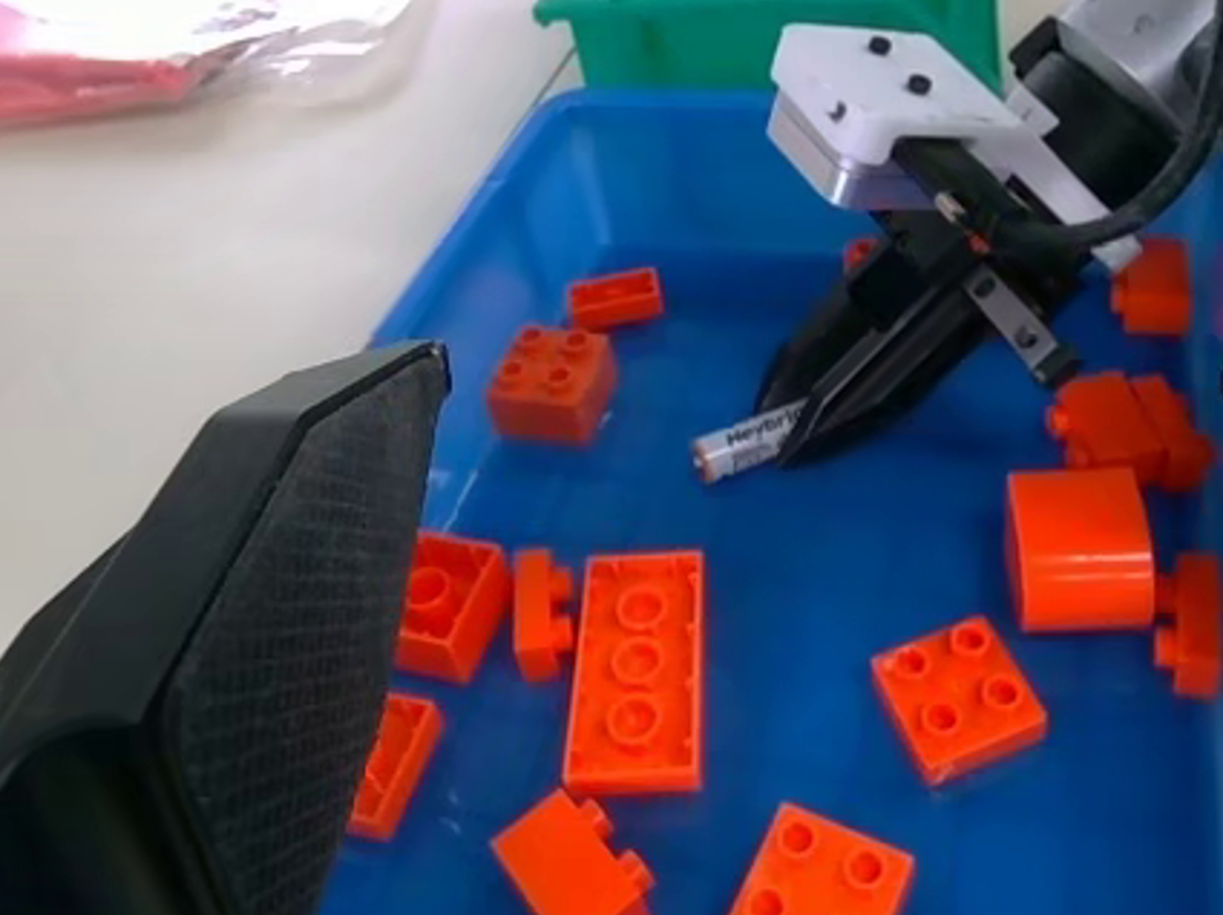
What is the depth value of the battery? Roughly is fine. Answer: 12 inches
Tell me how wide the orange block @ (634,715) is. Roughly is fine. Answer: 1 inch
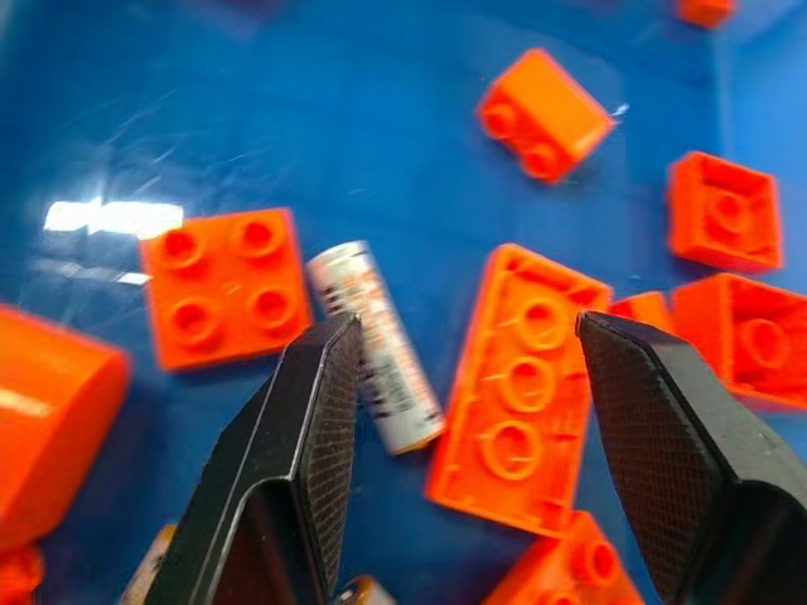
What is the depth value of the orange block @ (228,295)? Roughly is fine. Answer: 4 inches
